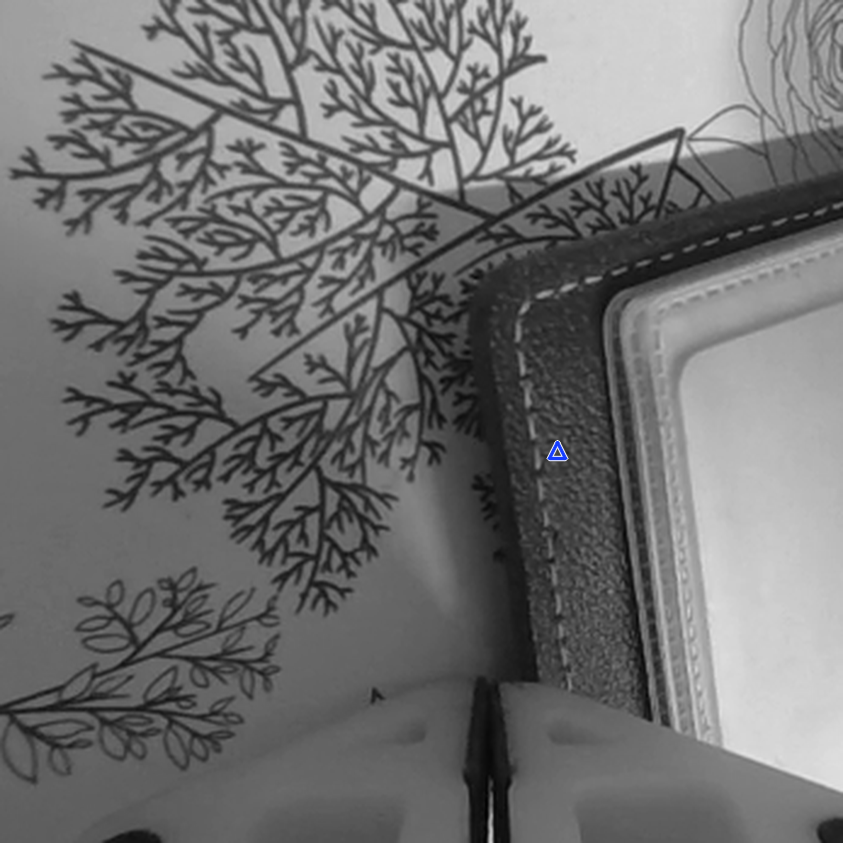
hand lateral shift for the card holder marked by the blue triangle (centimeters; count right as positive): 0.6
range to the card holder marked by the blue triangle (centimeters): 8.4
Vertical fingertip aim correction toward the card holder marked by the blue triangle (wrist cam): up
